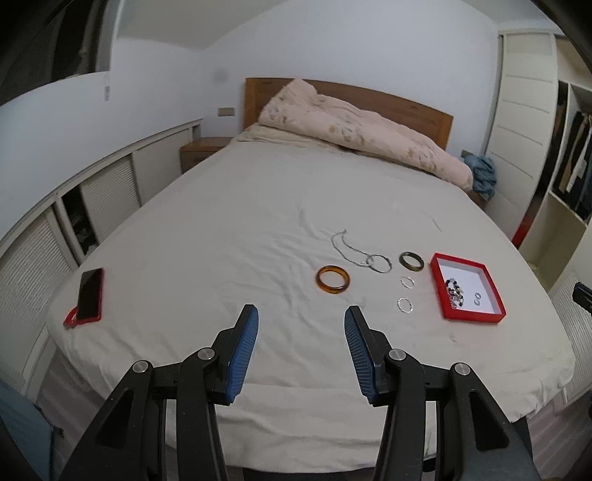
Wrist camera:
**Question:** in the picture how much farther away point <200, 93> is than point <194, 238>
Use cm. Just the number.
**Answer:** 98.9

**Question:** What is the Euclidean distance between point <124, 196> and point <200, 93>, in cm? Just the number.
**Answer:** 119.1

**Question:** Measured from the camera, is point <322, 428> farther than point <277, 164>? Reply YES or NO.
**Answer:** NO

**Question:** Could you estimate how far point <124, 196> is from the camera, in cm? Just the number.
**Answer:** 112.2

**Question:** I'd like the distance from the camera to point <243, 434>. Use cm. Just the number.
**Answer:** 21.9

**Question:** Give me the range from the camera to point <233, 413>. Use cm. Just the number.
**Answer:** 23.6

**Question:** Give me the direct distance from point <233, 413> to point <277, 164>. Use cm. Just the number.
**Answer:** 108.1

